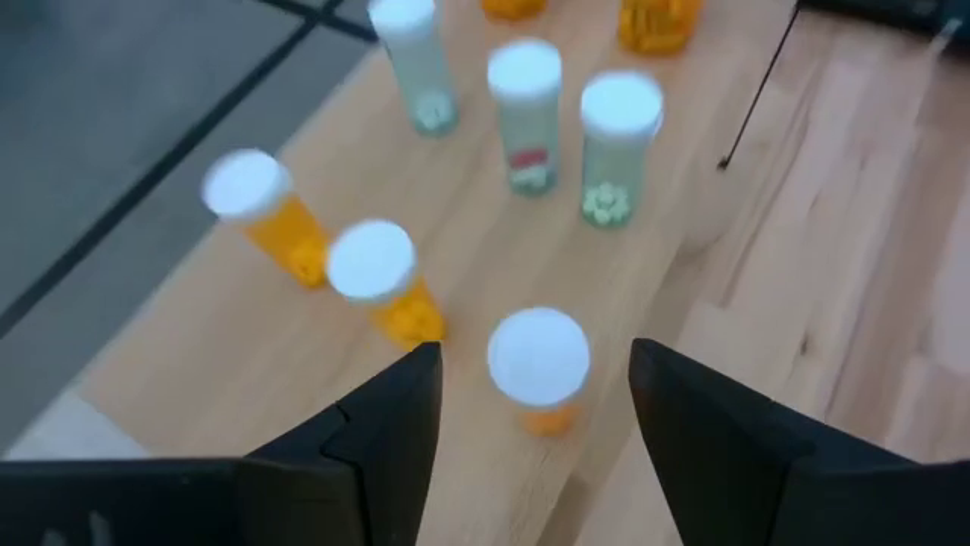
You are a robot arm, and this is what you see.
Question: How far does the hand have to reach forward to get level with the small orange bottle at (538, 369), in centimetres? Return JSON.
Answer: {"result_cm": 1.5}

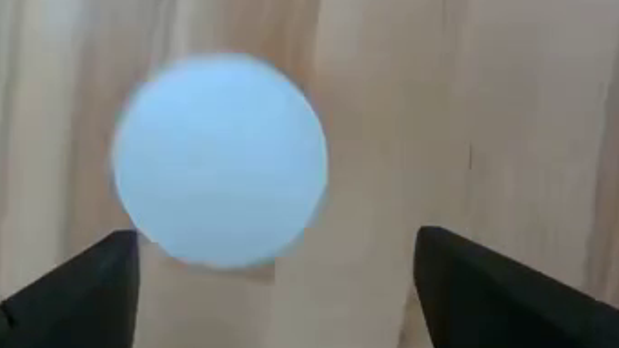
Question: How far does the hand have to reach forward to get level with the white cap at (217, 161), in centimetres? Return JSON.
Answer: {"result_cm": 2.0}

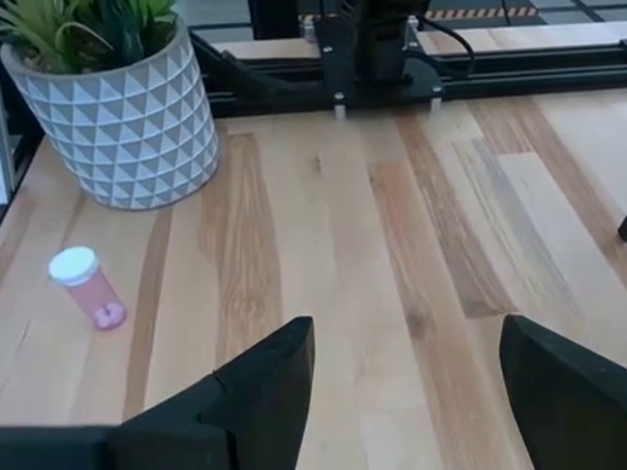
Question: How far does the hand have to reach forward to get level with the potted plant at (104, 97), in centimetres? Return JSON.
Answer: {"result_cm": 24.4}

